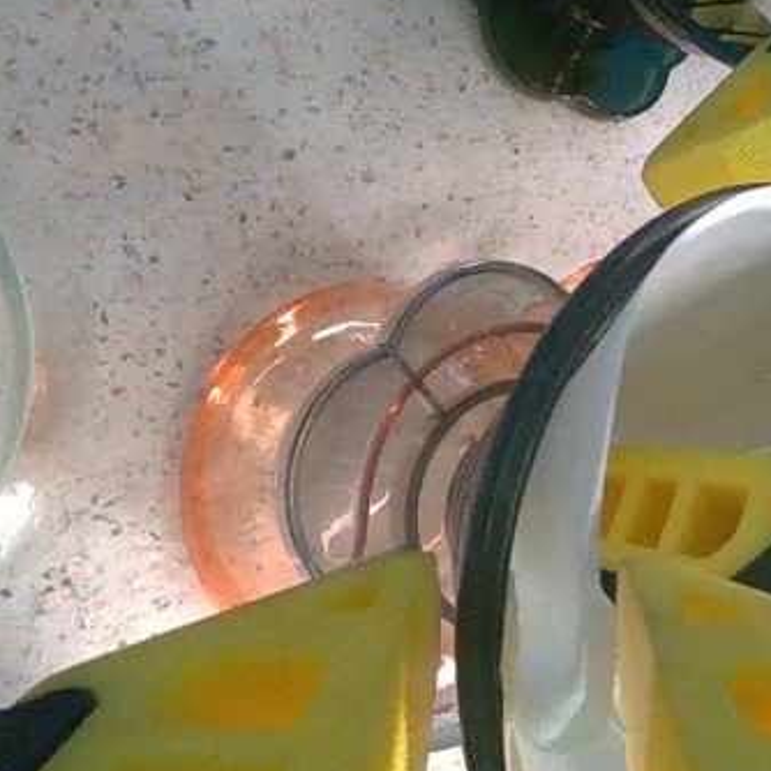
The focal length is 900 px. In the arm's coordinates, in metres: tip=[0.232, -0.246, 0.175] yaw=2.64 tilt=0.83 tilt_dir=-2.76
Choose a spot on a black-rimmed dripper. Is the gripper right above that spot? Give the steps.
Black-rimmed dripper: at (488, 485)
Going straight down, the gripper lands at: (526, 603)
Gap right in the picture ≈ -0.004 m
Gap up in the picture ≈ 0.011 m
Picture right, in the arm's axes = (cos(yaw), sin(yaw)) = (cos(2.64), sin(2.64)) = (-0.877, 0.481)
Picture up, in the arm's axes = (-sin(yaw), cos(yaw)) = (-0.481, -0.877)
Move = gap right × picture right + gap up × picture up = -0.004 × (-0.877, 0.481) + 0.011 × (-0.481, -0.877) = (-0.002, -0.012) m
Target = tip + move = (0.232, -0.246) + (-0.002, -0.012) = (0.230, -0.258) m
Length of the move = √((-0.002)² + (-0.012)²) = 0.012 m
Lined up (within 0.02 m)? 0.012 < 0.02, so yes
